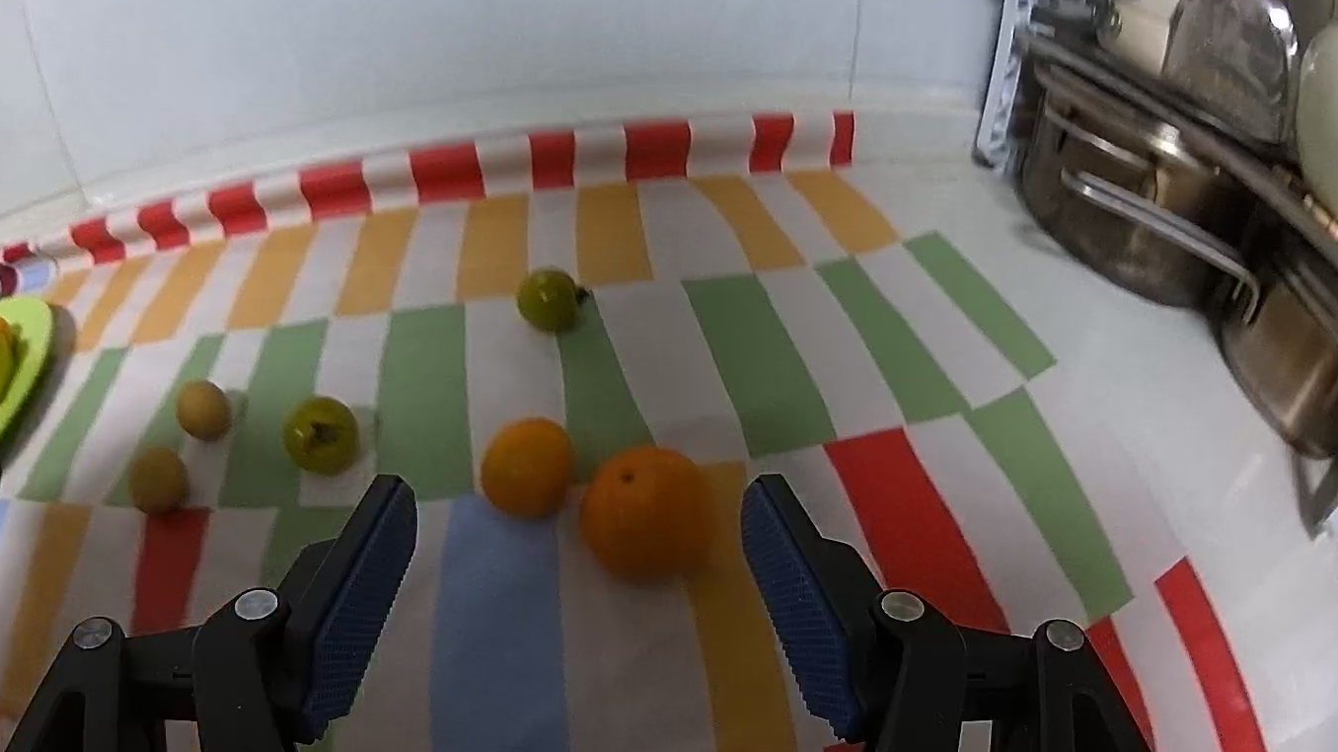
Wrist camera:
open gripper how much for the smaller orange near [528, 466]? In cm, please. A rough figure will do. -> 3 cm
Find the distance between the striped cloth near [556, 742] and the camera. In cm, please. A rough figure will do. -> 14 cm
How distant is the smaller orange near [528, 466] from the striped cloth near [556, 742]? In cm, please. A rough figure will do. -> 9 cm
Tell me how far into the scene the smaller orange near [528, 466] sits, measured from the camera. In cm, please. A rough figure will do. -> 19 cm
